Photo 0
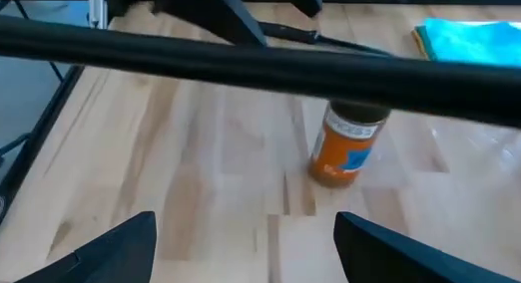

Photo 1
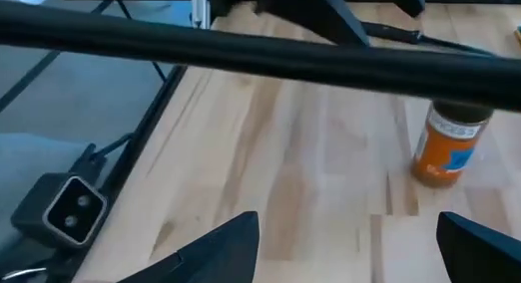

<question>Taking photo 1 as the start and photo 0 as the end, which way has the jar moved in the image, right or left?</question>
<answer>left</answer>
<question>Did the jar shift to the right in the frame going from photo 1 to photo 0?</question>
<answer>no</answer>
